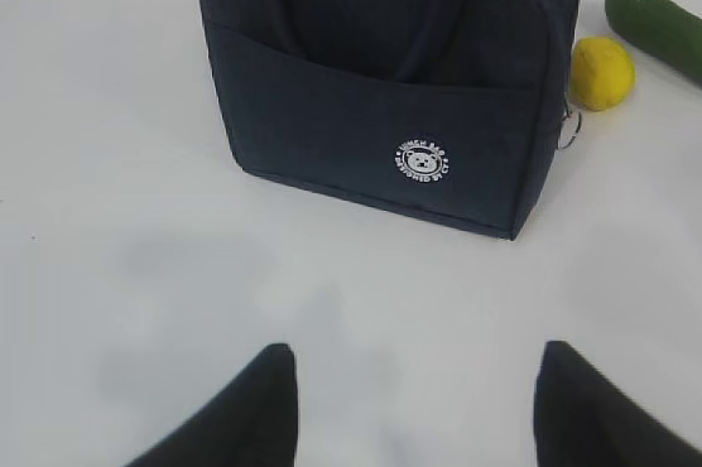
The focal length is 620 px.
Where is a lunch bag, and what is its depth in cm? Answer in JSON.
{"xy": [380, 81], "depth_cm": 35.3}
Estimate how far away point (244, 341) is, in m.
0.389
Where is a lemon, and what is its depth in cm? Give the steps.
Location: (602, 71)
Edge pixels: (602, 37), (602, 111)
Apparent size = 111 - 37 = 74 px
Actual size: about 6.1 cm
Distance = focal length * actual size / apparent size = 620 * 6.1 / 74 = 51.1 cm
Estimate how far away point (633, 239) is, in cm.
43.1
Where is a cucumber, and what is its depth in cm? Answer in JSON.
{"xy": [688, 27], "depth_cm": 51.3}
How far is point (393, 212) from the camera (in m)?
0.446
